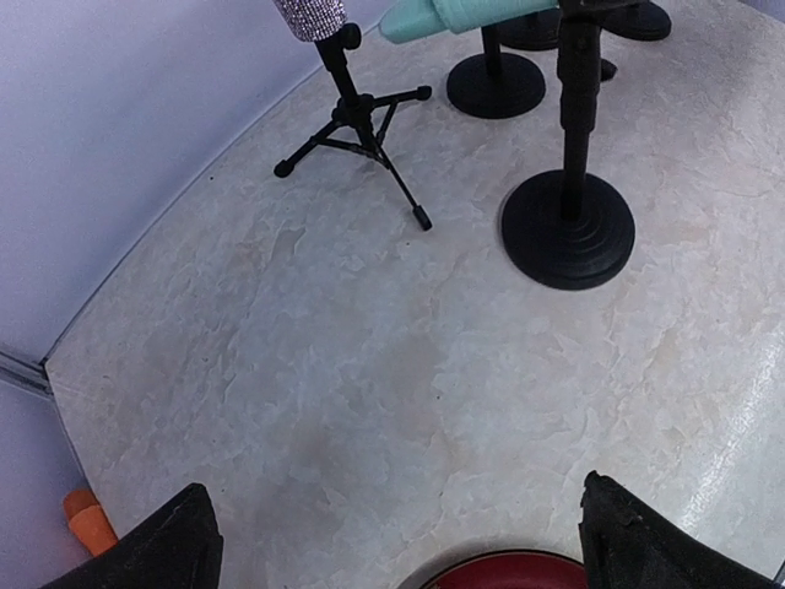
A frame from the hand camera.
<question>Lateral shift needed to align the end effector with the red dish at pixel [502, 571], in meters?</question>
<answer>0.067m right or so.</answer>
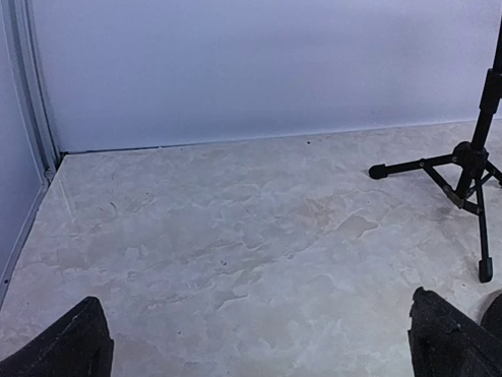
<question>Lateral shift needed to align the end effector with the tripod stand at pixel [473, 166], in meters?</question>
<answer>0.217m right or so.</answer>
